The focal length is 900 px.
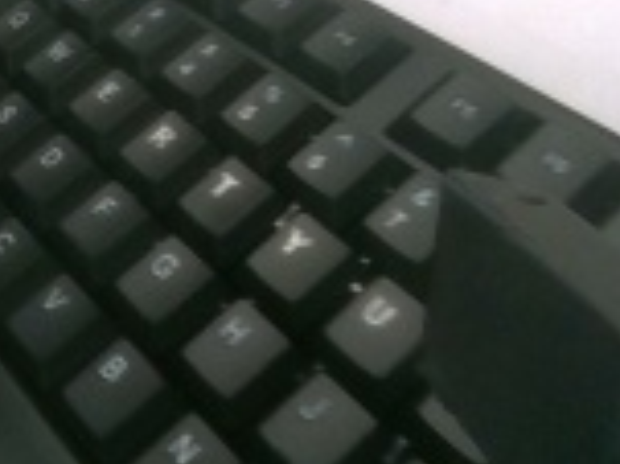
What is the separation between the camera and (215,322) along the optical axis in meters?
0.15

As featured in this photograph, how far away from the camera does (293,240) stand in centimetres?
15.8

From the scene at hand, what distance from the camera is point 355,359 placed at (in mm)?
145

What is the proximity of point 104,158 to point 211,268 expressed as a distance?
36 mm

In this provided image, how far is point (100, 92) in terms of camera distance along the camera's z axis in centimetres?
18.4

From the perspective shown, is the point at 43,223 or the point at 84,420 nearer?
the point at 84,420

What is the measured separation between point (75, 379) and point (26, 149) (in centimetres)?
5.7

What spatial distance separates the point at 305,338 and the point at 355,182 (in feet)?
0.10

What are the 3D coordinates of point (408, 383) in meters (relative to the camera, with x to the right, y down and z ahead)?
(0.014, 0.023, 0.144)

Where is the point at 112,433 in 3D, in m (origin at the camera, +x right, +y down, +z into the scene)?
(-0.032, 0.033, 0.144)

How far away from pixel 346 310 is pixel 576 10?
10.1 cm

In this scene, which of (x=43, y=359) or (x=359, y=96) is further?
(x=359, y=96)

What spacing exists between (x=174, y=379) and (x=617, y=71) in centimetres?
11.4

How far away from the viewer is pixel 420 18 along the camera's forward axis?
0.706ft

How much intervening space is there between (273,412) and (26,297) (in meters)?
0.05

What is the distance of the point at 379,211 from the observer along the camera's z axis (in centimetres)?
15.9

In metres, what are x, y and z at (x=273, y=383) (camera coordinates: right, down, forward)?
(-0.006, 0.024, 0.147)

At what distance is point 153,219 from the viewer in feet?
0.55

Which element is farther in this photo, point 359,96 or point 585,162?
point 359,96

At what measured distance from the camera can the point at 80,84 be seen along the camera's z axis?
18.8 centimetres

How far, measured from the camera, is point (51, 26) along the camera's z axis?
0.652 feet
